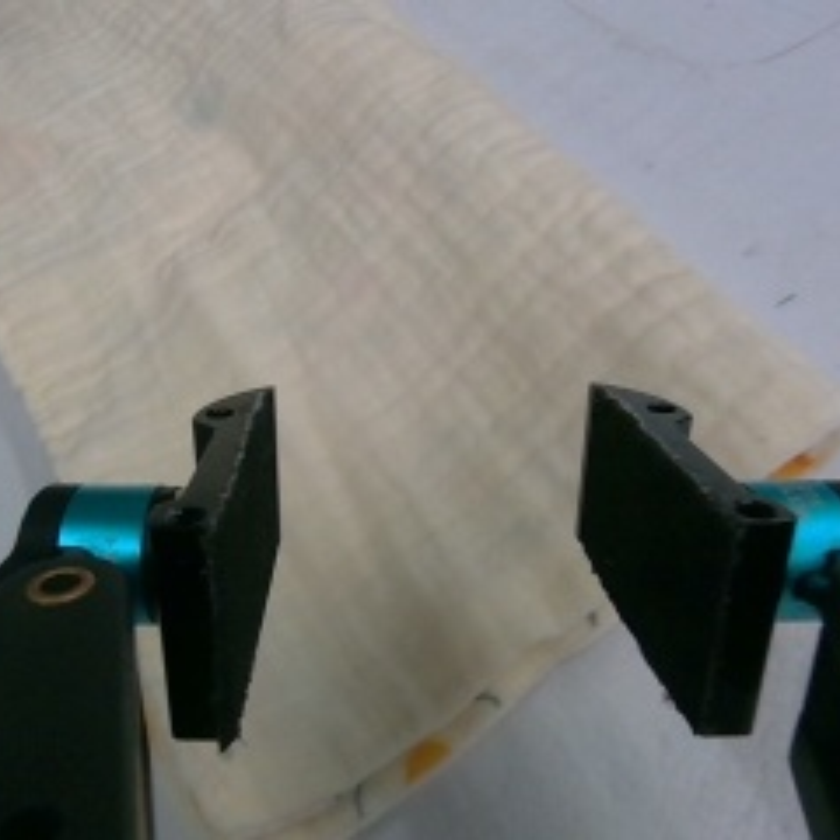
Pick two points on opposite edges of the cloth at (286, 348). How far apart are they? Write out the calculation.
Actual size ~ 13.3 cm
Edges: (49, 464), (606, 193)
Size in the image = sqrt((606 - 49)**2 + (464 - 193)**2) = 619 px
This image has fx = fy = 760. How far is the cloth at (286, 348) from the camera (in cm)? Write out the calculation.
Distance from the camera = focal length * actual size / size in the image = 760 * 13.3 / 619 = 16.3 cm
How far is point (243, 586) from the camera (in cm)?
8.2
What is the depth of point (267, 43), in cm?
21.1
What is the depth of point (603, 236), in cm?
14.9
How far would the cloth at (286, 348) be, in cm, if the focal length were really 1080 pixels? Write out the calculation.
Distance from the camera = focal length * actual size / size in the image = 1080 * 13.3 / 619 = 23.2 cm
